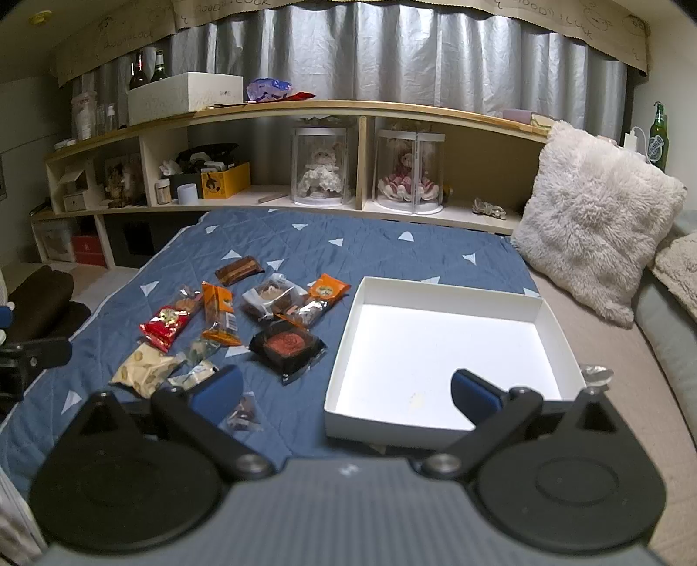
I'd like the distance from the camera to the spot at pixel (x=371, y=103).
I'd say 0.664 metres.
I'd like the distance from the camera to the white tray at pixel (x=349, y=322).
I'd say 0.436 metres.
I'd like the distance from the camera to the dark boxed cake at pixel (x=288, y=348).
I'd say 0.411 metres.
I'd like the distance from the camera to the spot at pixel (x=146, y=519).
I'd say 0.035 metres.
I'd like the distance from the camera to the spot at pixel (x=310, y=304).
I'd say 0.501 metres.
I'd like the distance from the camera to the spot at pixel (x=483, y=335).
I'd say 0.480 metres.
